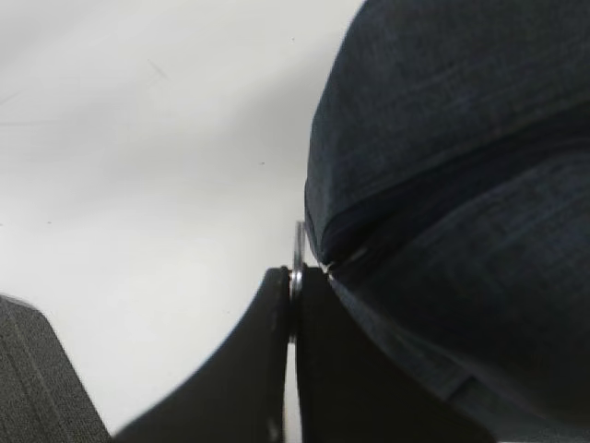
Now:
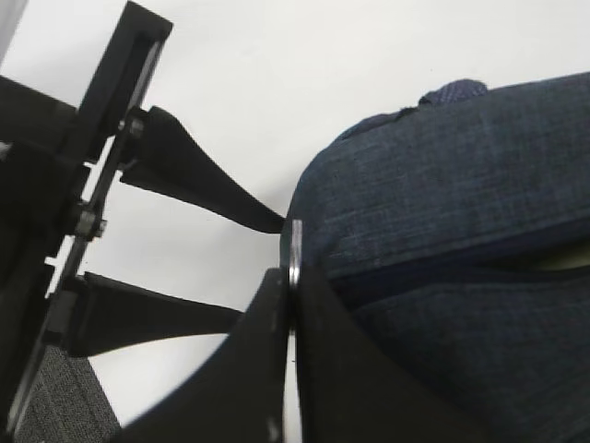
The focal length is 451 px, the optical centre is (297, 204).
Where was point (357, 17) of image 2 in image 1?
out of view
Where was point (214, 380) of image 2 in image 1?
on the gripper
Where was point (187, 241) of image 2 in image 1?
[162, 195]
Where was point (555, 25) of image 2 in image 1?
out of view
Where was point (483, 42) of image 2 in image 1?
out of view
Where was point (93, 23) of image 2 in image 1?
out of view
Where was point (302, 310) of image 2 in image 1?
on the gripper
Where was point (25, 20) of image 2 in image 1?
out of view
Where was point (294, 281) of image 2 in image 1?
on the gripper
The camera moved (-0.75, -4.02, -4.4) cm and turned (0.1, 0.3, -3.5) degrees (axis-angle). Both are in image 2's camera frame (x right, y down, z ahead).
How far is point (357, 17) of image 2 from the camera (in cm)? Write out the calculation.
In image 1: out of view, so can't triangulate
Depth: about 48.8 cm
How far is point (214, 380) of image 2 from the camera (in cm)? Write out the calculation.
In image 1: it moves with the camera, so can't triangulate
Depth: about 7.1 cm
